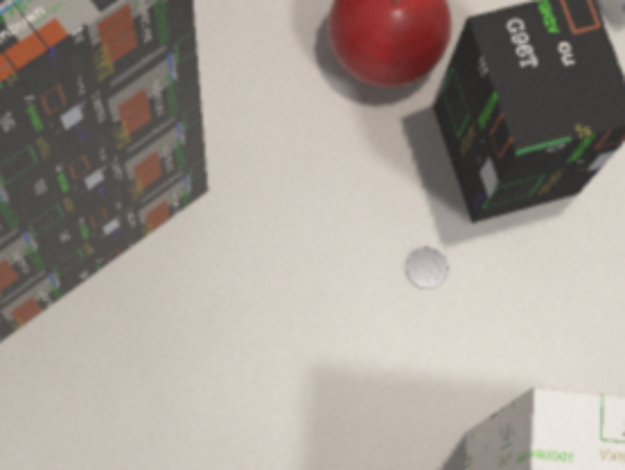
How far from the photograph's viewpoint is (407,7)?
0.742 meters

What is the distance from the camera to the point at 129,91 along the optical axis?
555mm

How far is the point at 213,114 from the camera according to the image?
790 mm

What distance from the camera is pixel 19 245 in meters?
0.628

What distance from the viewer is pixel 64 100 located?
20.30 inches

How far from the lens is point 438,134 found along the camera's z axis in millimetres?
794

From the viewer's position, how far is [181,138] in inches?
25.91
